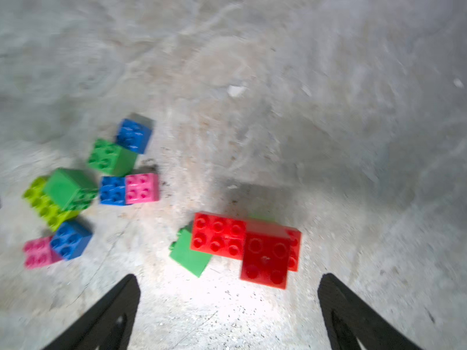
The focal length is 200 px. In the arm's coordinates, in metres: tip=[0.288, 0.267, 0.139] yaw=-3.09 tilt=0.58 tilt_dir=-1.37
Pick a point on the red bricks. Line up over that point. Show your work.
Red bricks: at (218, 239)
Spot straight below the gripper: (234, 245)
Offset right in the picture ≈ -0.014 m
Offset up in the picture ≈ 0.005 m
Picture right, in the arm's axes = (cos(yaw), sin(yaw)) = (cos(-3.09), sin(-3.09)) = (-0.999, -0.052)
Picture up, in the arm's axes = (-sin(yaw), cos(yaw)) = (0.052, -0.999)
Move = offset right × picture right + offset up × picture up = -0.014 × (-0.999, -0.052) + 0.005 × (0.052, -0.999) = (0.014, -0.004) m
Target = tip + move = (0.288, 0.267) + (0.014, -0.004) = (0.302, 0.263) m
Distance to move = √(0.014² + (-0.004)²) = 0.015 m
Lined up before the move (within 0.02 m)? 0.015 < 0.02, so yes
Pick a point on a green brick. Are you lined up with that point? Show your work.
Green brick: at (190, 257)
Spot straight below the gripper: (234, 245)
Offset right in the picture ≈ -0.046 m
Offset up in the picture ≈ -0.018 m
Picture right, in the arm's axes = (cos(yaw), sin(yaw)) = (cos(-3.09), sin(-3.09)) = (-0.999, -0.052)
Picture up, in the arm's axes = (-sin(yaw), cos(yaw)) = (0.052, -0.999)
Move = offset right × picture right + offset up × picture up = -0.046 × (-0.999, -0.052) + (-0.018) × (0.052, -0.999) = (0.045, 0.020) m
Target = tip + move = (0.288, 0.267) + (0.045, 0.020) = (0.333, 0.287) m
Distance to move = √(0.045² + 0.020²) = 0.049 m
Lined up (within 0.02 m)? 0.049 ≥ 0.02, so no
